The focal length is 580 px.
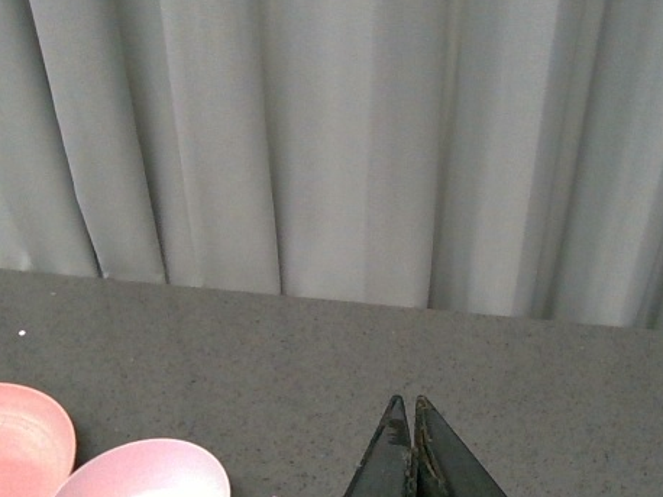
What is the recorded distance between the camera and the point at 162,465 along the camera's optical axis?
0.422 metres

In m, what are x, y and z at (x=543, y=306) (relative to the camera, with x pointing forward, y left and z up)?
(0.690, -0.258, -0.070)

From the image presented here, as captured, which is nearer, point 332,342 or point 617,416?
point 617,416

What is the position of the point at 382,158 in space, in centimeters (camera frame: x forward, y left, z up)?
(59.0, -5.2, 9.0)

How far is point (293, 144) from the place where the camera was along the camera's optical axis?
0.608 meters

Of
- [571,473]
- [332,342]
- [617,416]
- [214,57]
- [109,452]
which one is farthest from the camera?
[332,342]

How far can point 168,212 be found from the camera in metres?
0.671

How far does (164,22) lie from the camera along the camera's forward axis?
0.543m

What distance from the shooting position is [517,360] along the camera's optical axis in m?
0.575

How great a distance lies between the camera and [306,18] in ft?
1.785

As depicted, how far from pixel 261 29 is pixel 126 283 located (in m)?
0.351

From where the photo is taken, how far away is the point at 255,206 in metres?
0.631

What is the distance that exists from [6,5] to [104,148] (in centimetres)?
15.5

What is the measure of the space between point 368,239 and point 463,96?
0.179m

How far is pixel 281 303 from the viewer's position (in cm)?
67.5

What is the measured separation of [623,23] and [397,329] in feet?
1.212

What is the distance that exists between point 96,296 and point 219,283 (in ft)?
0.485

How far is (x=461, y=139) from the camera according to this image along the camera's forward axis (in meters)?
0.604

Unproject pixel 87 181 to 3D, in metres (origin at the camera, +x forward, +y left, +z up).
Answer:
(0.632, 0.263, 0.071)

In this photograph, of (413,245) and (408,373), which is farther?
(413,245)

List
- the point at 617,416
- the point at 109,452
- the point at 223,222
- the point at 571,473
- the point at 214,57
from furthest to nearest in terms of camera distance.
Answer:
the point at 223,222 > the point at 214,57 > the point at 617,416 > the point at 571,473 > the point at 109,452

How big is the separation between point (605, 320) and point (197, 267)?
483 millimetres
